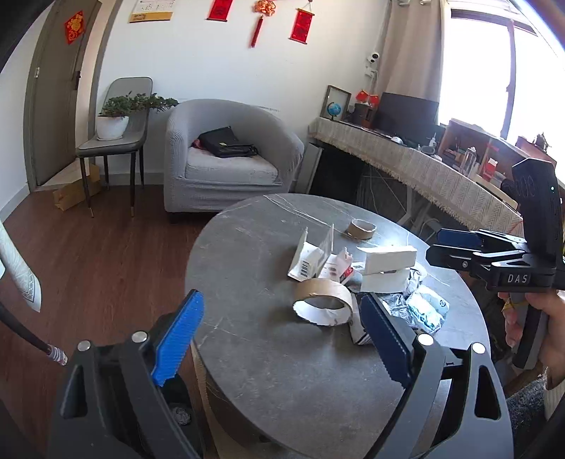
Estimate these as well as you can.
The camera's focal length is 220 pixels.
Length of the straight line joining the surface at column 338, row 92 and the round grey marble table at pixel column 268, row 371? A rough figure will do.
about 192 cm

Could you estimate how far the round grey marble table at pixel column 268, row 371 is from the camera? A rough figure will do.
about 14 cm

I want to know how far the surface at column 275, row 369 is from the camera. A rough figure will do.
about 14 cm

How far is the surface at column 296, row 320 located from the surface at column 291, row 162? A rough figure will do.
about 101 cm

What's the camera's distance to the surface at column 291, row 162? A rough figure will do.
about 109 cm

